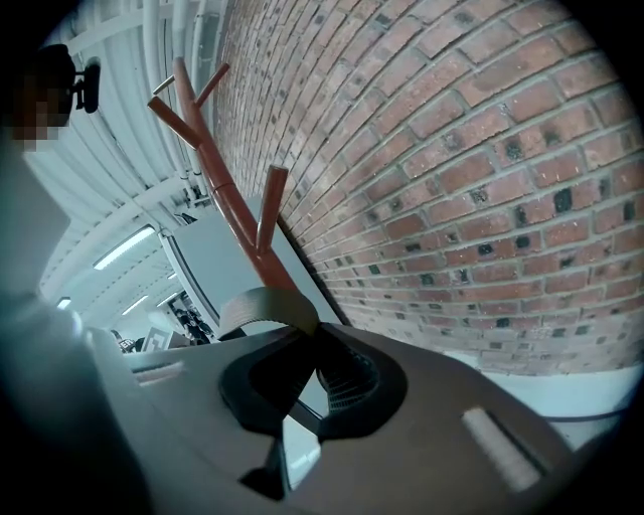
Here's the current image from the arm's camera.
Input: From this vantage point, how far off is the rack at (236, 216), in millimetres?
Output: Approximately 156 mm
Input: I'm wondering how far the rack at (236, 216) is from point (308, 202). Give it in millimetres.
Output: Approximately 483 mm
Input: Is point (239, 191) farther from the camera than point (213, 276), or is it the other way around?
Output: Point (239, 191)
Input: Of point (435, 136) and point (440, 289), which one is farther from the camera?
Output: Point (440, 289)
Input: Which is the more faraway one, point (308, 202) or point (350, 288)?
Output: Point (350, 288)
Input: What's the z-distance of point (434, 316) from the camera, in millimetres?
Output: Approximately 418 mm
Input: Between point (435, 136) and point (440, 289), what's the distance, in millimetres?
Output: Approximately 383 mm
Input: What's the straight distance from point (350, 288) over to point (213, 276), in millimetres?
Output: Approximately 644 mm
